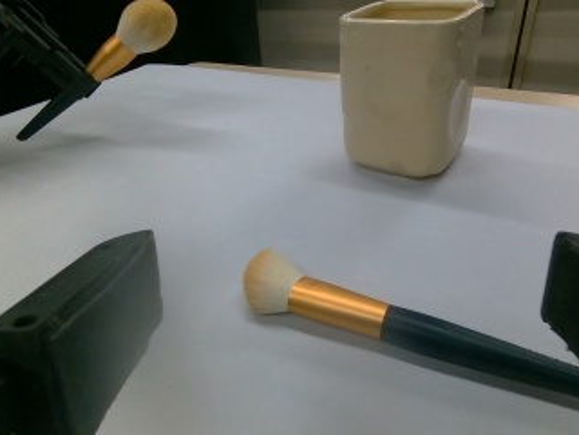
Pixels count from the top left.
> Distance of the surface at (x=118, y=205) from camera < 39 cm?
yes
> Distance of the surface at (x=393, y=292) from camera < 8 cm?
no
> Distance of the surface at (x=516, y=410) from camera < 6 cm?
no
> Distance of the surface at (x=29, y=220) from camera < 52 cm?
yes
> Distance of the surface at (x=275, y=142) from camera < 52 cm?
yes
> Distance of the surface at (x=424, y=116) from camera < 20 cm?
no
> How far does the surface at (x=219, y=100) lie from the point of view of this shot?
approximately 48.8 cm
